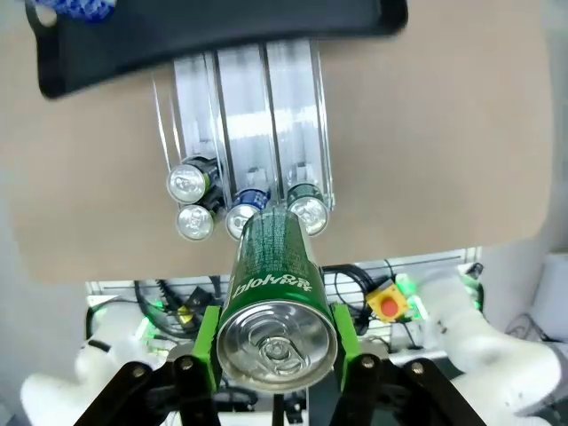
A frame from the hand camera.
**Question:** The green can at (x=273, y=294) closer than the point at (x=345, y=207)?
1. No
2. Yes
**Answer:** 2. Yes

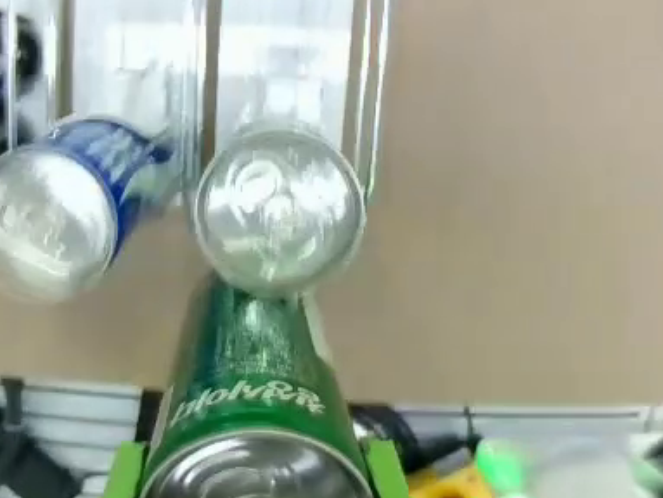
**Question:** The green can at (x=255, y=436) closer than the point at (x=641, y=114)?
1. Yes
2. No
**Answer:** 1. Yes

